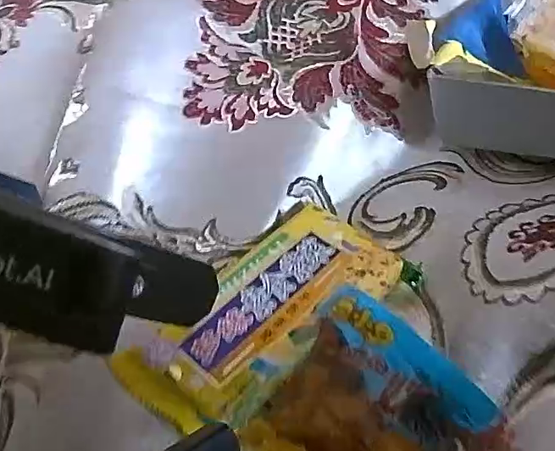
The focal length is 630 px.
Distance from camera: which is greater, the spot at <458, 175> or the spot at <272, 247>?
the spot at <458, 175>
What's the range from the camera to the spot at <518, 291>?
21.0 cm
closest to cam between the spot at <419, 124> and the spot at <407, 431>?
the spot at <407, 431>
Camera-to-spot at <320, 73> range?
32.0 cm
